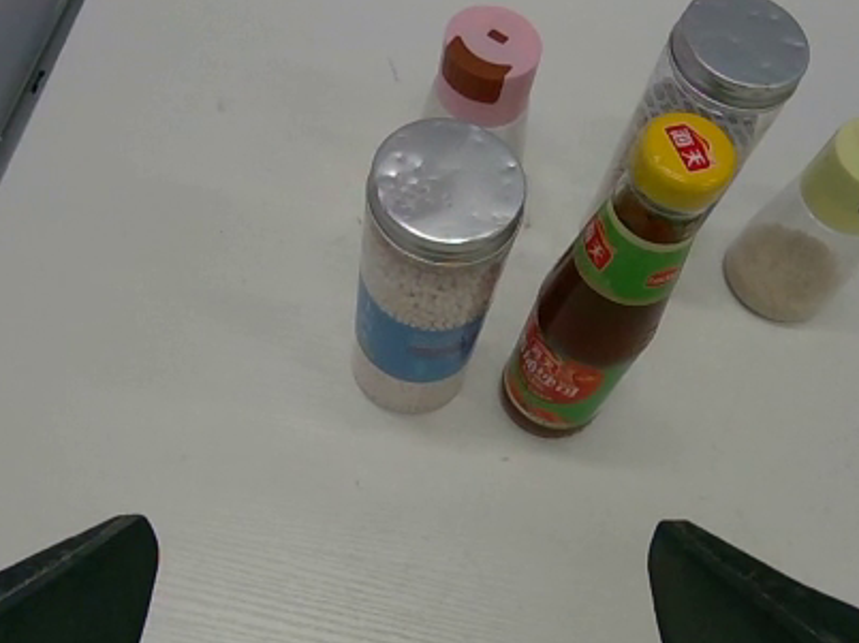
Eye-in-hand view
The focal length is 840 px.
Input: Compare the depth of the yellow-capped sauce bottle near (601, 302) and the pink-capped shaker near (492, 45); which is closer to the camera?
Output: the yellow-capped sauce bottle
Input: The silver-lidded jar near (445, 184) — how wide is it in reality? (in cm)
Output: 5.2 centimetres
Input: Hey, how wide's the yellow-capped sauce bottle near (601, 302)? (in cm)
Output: 4.3 centimetres
